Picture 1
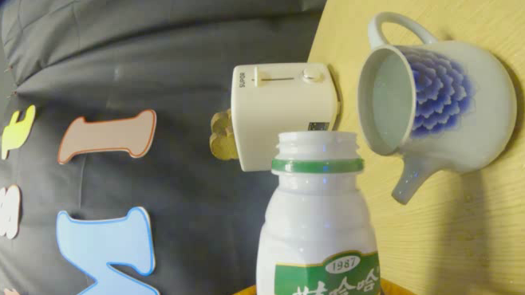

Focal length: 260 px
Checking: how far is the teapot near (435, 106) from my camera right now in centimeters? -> 8.7 cm
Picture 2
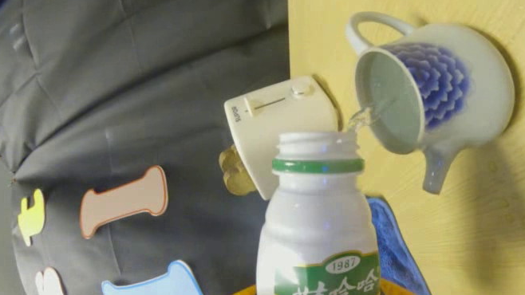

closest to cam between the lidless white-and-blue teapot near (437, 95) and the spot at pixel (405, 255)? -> The lidless white-and-blue teapot near (437, 95)
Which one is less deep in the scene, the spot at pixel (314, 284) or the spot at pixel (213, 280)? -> The spot at pixel (314, 284)
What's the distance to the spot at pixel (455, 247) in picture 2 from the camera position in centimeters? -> 18.5 cm
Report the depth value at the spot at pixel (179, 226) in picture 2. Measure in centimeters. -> 53.1 cm
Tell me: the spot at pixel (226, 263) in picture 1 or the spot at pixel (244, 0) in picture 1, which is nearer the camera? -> The spot at pixel (226, 263) in picture 1
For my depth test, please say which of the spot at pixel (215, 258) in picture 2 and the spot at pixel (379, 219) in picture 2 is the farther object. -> The spot at pixel (215, 258) in picture 2
